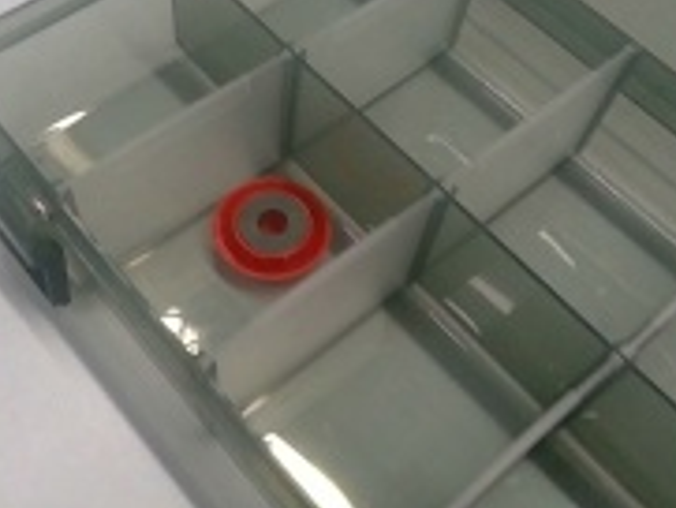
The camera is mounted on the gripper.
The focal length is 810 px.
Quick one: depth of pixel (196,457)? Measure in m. about 0.180m
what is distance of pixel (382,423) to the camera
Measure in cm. about 18.8cm
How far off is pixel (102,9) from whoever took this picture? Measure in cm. about 20.0cm
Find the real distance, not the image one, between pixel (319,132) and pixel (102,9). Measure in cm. about 6.2cm
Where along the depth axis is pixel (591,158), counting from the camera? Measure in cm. about 23.0cm
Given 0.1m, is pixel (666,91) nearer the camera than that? no
